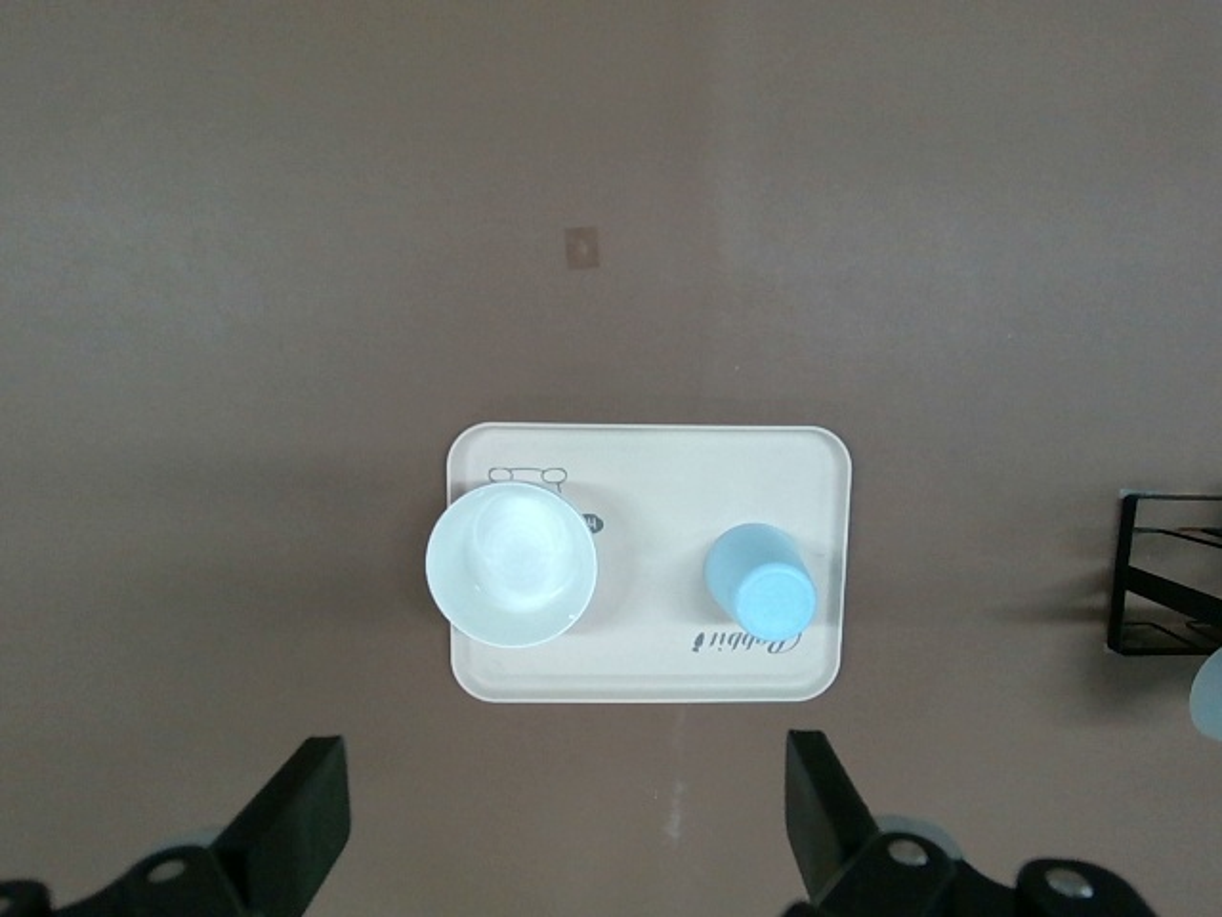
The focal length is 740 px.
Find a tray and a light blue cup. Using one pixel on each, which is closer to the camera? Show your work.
Tray: at (659, 491), depth: about 56.9 cm
Light blue cup: at (757, 577), depth: about 48.9 cm
Comparison: 48.9 < 56.9
Answer: light blue cup
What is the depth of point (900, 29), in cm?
52.5
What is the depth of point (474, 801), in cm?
60.2
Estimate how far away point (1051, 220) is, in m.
0.55
